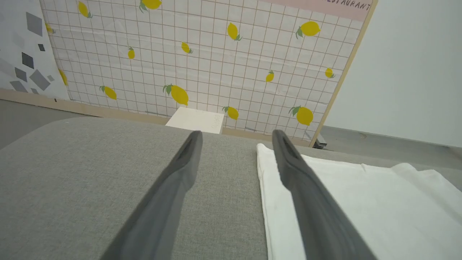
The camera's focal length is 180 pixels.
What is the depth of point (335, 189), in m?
0.253
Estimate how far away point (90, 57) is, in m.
0.776
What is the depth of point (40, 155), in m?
0.247
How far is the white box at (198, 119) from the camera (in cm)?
82.1
